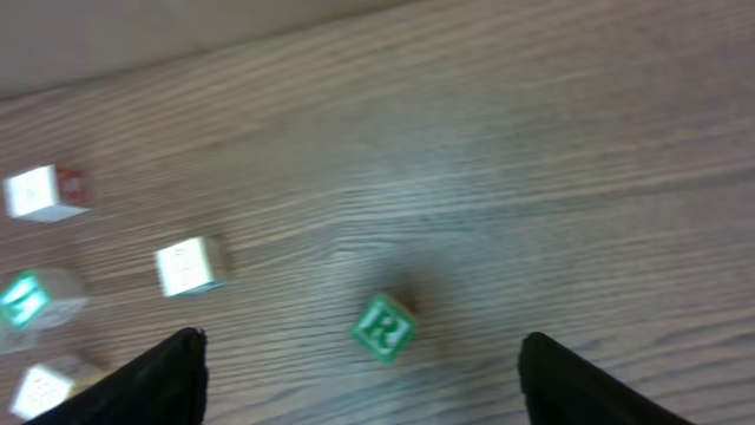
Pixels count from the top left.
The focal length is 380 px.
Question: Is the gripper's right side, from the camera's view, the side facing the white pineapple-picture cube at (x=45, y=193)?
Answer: no

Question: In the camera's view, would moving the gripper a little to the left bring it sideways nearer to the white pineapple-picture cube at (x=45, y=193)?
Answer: yes

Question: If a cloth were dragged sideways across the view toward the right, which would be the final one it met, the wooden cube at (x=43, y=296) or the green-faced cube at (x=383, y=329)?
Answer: the green-faced cube

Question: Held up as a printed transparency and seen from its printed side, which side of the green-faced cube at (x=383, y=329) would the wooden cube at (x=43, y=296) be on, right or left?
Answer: left

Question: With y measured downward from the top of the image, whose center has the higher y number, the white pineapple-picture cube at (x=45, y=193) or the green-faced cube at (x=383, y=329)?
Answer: the green-faced cube

